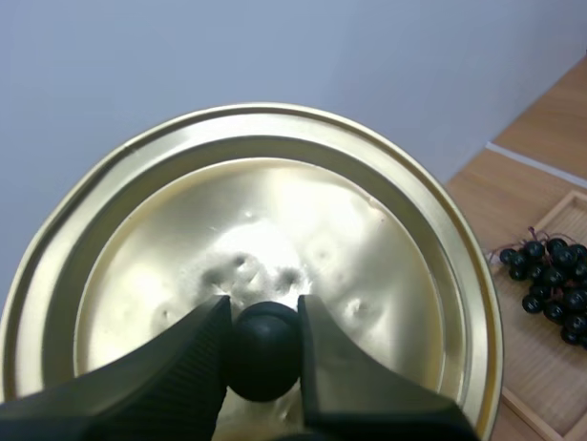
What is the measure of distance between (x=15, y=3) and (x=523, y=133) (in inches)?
24.57

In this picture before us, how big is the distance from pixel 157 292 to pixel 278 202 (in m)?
0.058

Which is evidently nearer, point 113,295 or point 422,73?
point 113,295

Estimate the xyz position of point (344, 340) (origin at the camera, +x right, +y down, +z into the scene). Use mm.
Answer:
(11, 27, 84)

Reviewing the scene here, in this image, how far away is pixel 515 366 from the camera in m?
0.384

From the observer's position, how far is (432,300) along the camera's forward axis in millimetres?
142

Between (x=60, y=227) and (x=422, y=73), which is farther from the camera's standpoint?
(x=422, y=73)

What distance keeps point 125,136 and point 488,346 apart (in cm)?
27.1

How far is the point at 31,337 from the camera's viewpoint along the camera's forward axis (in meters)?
0.129

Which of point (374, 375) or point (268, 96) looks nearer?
point (374, 375)

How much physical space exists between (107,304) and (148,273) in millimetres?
19

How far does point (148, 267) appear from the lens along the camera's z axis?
14.5 cm

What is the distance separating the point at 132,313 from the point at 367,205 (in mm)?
100

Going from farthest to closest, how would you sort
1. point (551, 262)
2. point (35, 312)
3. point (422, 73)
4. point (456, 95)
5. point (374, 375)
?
point (456, 95), point (422, 73), point (551, 262), point (35, 312), point (374, 375)

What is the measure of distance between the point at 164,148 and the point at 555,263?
1.326 feet

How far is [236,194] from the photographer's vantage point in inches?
5.88

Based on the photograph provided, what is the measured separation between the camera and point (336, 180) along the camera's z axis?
0.150m

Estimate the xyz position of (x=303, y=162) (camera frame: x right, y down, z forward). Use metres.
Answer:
(0.004, -0.024, 0.151)

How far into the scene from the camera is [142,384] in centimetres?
6.3

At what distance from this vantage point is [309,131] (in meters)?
0.145

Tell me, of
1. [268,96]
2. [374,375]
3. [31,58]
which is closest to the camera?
[374,375]

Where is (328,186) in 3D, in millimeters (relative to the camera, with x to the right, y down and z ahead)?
(14, -14, 149)

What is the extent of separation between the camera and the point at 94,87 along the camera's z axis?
25.4cm
